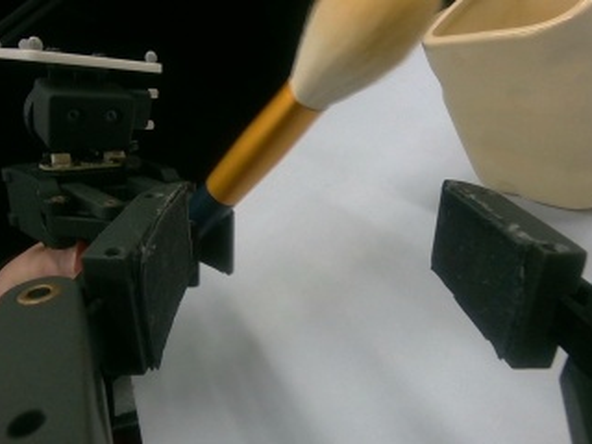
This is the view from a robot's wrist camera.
Using depth, how far is point (300,322) from point (258,274)?
Answer: approx. 7.8 cm
What distance is point (428,285) from the camera at?
Answer: approx. 24.0 cm
Along the viewing direction, how far away is point (554,221)?
Answer: approx. 22.5 cm
